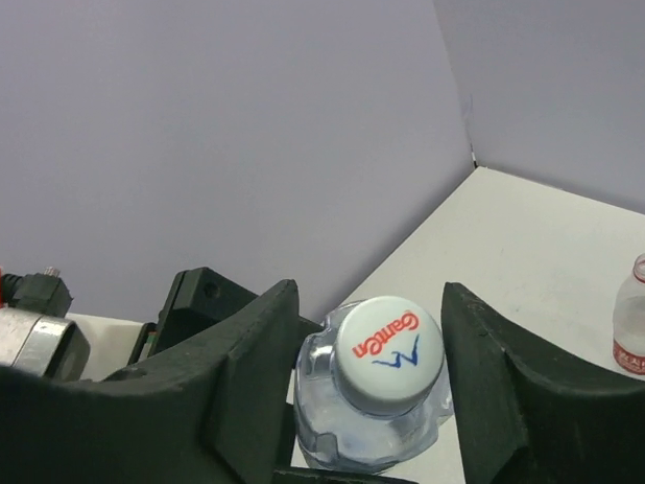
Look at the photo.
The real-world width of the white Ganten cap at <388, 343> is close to 3.0 cm.
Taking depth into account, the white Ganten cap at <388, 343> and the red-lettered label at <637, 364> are 54.9 cm apart.
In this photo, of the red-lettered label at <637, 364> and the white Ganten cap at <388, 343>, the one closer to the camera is the white Ganten cap.
